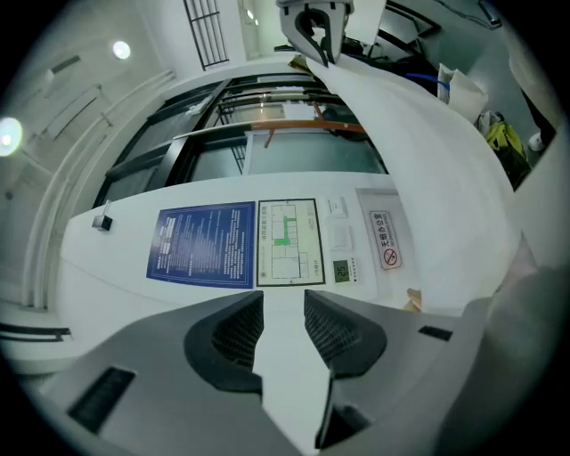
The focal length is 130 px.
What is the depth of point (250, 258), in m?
0.411
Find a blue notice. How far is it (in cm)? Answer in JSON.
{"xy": [202, 245], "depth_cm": 42.3}
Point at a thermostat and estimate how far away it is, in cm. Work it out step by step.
Position in the image: (341, 271)
Endpoints: (344, 259), (346, 283)
Apparent size = √((346 − 344)² + (283 − 259)²) = 24 px
True size ≈ 7.5 cm
Depth = focal length × true size ÷ apparent size = 130 × 7.5 ÷ 24 = 40.6 cm
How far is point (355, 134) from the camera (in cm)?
80.4
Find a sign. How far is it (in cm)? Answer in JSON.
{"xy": [385, 240], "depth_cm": 46.8}
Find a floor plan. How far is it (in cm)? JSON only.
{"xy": [288, 240], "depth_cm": 43.5}
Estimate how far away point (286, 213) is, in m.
0.469
